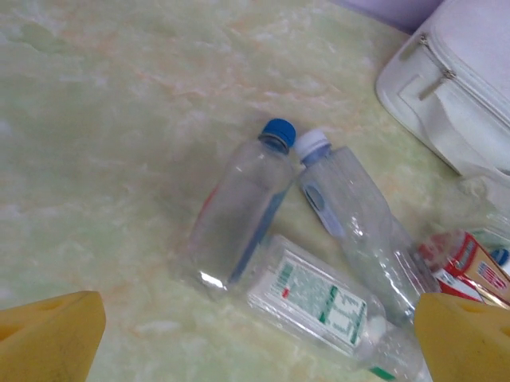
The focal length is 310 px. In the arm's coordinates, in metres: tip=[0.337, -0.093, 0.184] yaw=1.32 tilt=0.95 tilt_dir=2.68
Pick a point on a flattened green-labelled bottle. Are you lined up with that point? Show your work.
Flattened green-labelled bottle: at (319, 298)
Spot straight below the gripper: (198, 311)
Gap right in the picture ≈ 0.073 m
Gap up in the picture ≈ 0.007 m
Picture right, in the arm's axes = (cos(yaw), sin(yaw)) = (cos(1.32), sin(1.32)) = (0.248, 0.969)
Picture up, in the arm's axes = (-sin(yaw), cos(yaw)) = (-0.969, 0.248)
Move = gap right × picture right + gap up × picture up = 0.073 × (0.248, 0.969) + 0.007 × (-0.969, 0.248) = (0.011, 0.072) m
Target = tip + move = (0.337, -0.093) + (0.011, 0.072) = (0.348, -0.021) m
Distance to move = √(0.011² + 0.072²) = 0.073 m
Lined up (within 0.02 m)? 0.073 ≥ 0.02, so no
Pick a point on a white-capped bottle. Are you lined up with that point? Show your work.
White-capped bottle: at (351, 215)
Spot straight below the gripper: (198, 311)
Gap right in the picture ≈ 0.114 m
Gap up in the picture ≈ 0.075 m
Picture right, in the arm's axes = (cos(yaw), sin(yaw)) = (cos(1.32), sin(1.32)) = (0.248, 0.969)
Picture up, in the arm's axes = (-sin(yaw), cos(yaw)) = (-0.969, 0.248)
Move = gap right × picture right + gap up × picture up = 0.114 × (0.248, 0.969) + 0.075 × (-0.969, 0.248) = (-0.044, 0.129) m
Target = tip + move = (0.337, -0.093) + (-0.044, 0.129) = (0.293, 0.036) m
Distance to move = √((-0.044)² + 0.129²) = 0.136 m
Lined up (within 0.02 m)? 0.136 ≥ 0.02, so no
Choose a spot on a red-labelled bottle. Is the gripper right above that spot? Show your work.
Red-labelled bottle: at (458, 259)
Spot straight below the gripper: (198, 311)
Gap right in the picture ≈ 0.204 m
Gap up in the picture ≈ 0.043 m
Picture right, in the arm's axes = (cos(yaw), sin(yaw)) = (cos(1.32), sin(1.32)) = (0.248, 0.969)
Picture up, in the arm's axes = (-sin(yaw), cos(yaw)) = (-0.969, 0.248)
Move = gap right × picture right + gap up × picture up = 0.204 × (0.248, 0.969) + 0.043 × (-0.969, 0.248) = (0.009, 0.208) m
Target = tip + move = (0.337, -0.093) + (0.009, 0.208) = (0.346, 0.115) m
Distance to move = √(0.009² + 0.208²) = 0.208 m
Lined up (within 0.02 m)? 0.208 ≥ 0.02, so no
